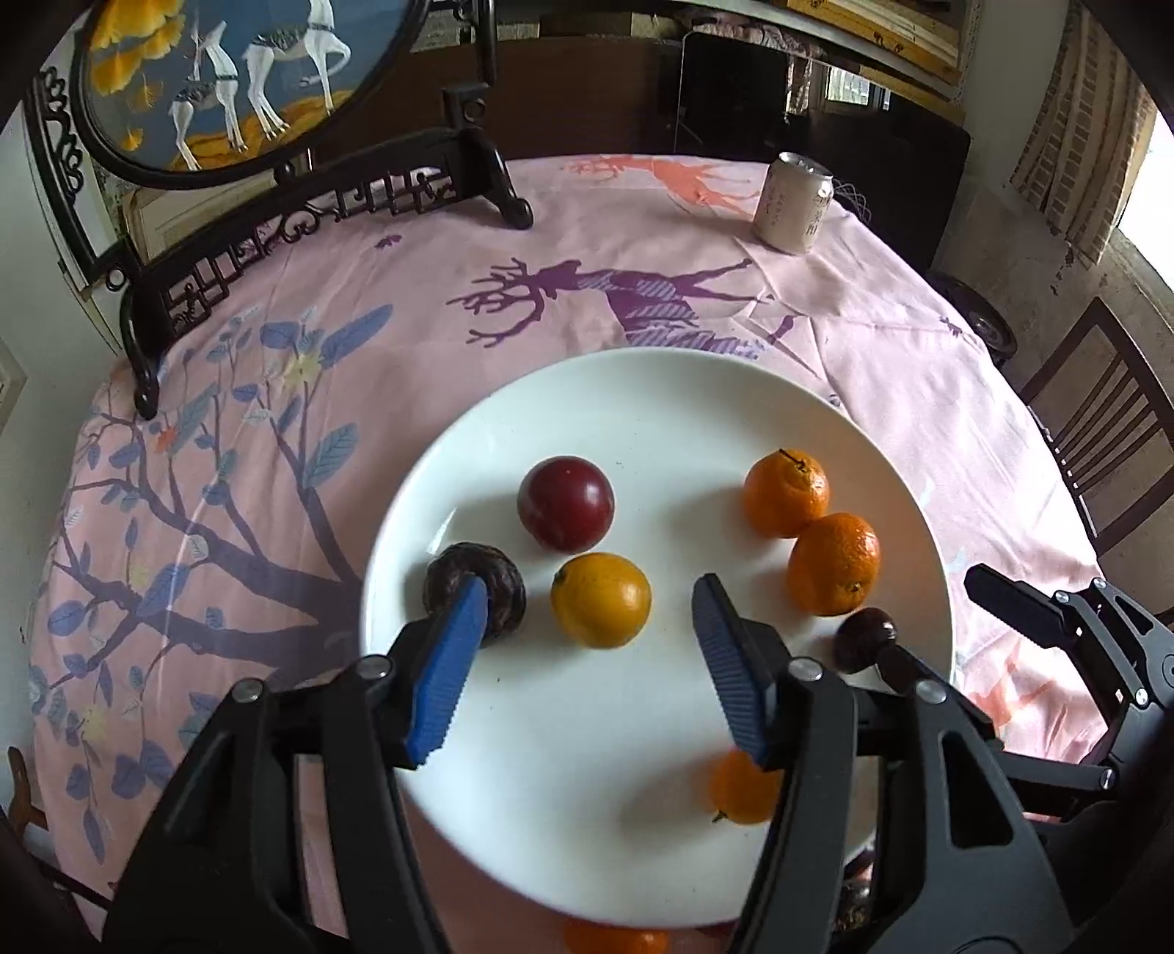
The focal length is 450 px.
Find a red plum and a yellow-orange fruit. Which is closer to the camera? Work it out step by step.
Red plum: at (566, 503), depth ≈ 17.0 cm
Yellow-orange fruit: at (600, 600), depth ≈ 14.8 cm
Compare the depths: 14.8 < 17.0
Answer: yellow-orange fruit
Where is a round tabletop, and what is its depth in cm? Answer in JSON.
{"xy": [844, 382], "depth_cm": 26.6}
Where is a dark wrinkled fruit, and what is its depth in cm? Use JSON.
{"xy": [504, 588], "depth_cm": 16.1}
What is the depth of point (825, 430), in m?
0.21
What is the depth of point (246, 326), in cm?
27.9
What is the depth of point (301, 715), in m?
0.06
